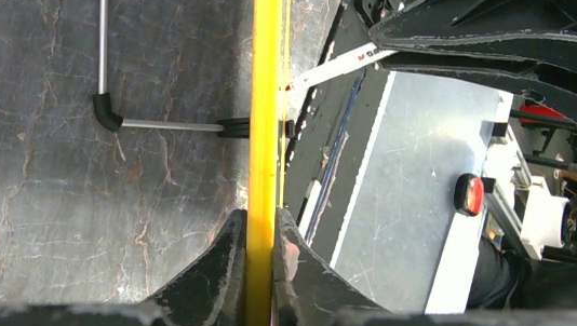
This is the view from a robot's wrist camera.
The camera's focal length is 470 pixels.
1. As seen in the photo, which lies farther from the camera: the spot at pixel (307, 132) or the spot at pixel (509, 226)?
The spot at pixel (509, 226).
2. As seen in the photo, which lies farther from the camera: the spot at pixel (156, 10) or the spot at pixel (381, 166)?
The spot at pixel (381, 166).
3. As seen in the photo, which lies farther from the camera: the spot at pixel (399, 143) or the spot at pixel (76, 87)?
The spot at pixel (399, 143).
4. What distance separates the spot at pixel (431, 7) from the camera?
Roughly 23.7 centimeters.
5. How far off is the spot at pixel (509, 226) from the spot at pixel (381, 166)?
Roughly 54.1 centimeters.
